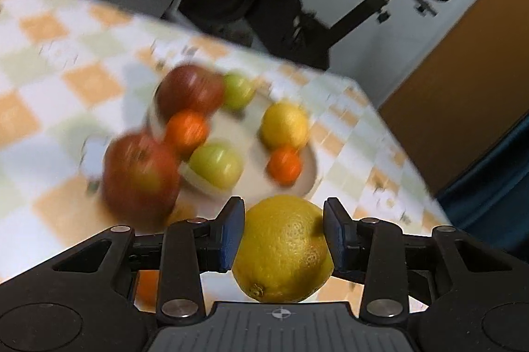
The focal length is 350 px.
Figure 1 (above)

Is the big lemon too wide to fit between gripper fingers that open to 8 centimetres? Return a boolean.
False

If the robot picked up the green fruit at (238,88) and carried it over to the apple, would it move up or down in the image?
Down

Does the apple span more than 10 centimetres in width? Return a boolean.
False

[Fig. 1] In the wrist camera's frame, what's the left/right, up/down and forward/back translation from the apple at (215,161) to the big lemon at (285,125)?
5.9 centimetres to the right, 3.0 centimetres up, 9.1 centimetres forward

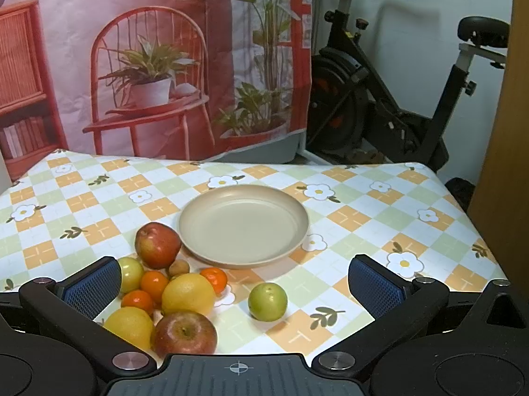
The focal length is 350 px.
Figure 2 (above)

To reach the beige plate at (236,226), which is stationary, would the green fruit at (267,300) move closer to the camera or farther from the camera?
Farther

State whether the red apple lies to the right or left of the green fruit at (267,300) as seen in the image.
Left

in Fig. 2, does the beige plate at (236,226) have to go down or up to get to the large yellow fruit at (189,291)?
Down

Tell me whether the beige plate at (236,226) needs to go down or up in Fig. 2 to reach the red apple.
Down

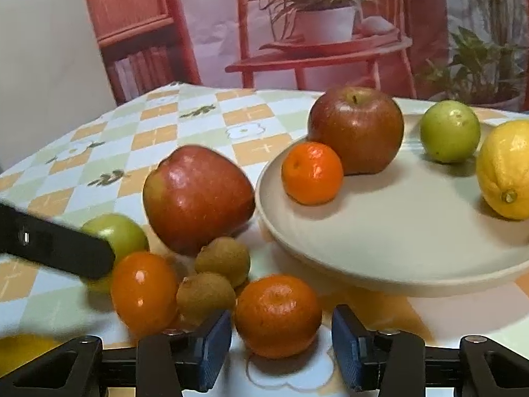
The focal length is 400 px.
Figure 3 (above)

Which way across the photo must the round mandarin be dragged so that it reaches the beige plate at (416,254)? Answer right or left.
Right

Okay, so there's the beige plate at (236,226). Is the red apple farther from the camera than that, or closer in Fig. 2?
Closer

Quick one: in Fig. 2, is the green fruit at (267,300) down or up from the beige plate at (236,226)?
Down

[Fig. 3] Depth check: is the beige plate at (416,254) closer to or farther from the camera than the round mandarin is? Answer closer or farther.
Farther

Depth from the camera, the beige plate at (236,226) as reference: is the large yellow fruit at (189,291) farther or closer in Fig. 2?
Closer

